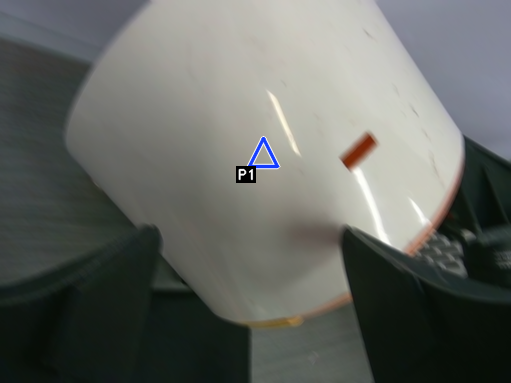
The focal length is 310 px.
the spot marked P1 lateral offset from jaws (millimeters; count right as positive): 7
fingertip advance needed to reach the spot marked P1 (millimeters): 27
